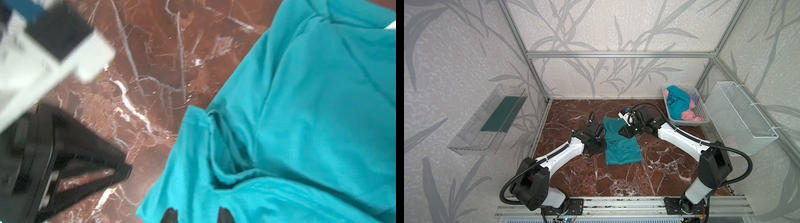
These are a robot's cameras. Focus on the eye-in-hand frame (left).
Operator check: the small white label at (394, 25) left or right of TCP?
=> right
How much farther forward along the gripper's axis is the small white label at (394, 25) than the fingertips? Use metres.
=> 0.159 metres
